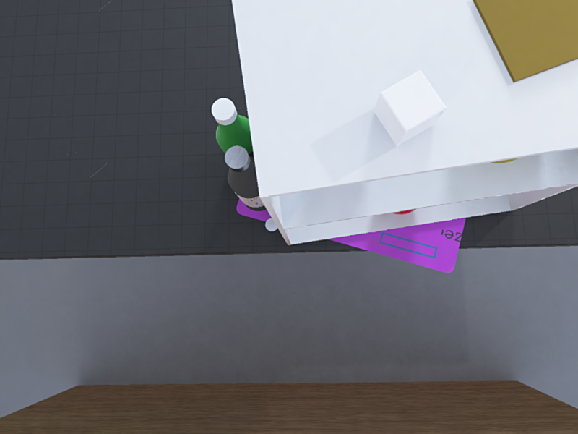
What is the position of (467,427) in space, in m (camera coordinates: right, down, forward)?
(0.363, 0.429, 0.892)

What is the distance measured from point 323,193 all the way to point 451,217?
0.305 m

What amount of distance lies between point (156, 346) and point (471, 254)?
1.033m

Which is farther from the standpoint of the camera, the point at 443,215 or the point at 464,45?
the point at 443,215

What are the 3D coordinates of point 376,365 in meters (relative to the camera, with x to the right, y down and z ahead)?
(0.266, 0.454, 1.337)

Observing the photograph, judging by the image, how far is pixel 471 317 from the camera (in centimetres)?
134.4

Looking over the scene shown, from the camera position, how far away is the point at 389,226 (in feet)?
2.479

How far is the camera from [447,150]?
353mm

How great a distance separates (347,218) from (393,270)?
879mm

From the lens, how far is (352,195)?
1.835 ft

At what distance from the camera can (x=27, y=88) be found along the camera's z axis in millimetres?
840

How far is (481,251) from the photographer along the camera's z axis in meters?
1.374

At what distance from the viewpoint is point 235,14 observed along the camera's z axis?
381mm

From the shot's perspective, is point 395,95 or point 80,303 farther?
point 80,303

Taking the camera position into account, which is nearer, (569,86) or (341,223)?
(569,86)

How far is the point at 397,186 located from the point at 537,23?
240 millimetres

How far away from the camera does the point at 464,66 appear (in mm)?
363
